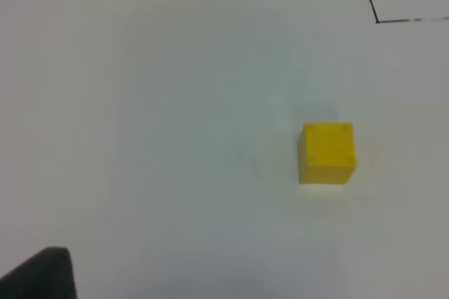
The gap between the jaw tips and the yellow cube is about 25.4 cm.
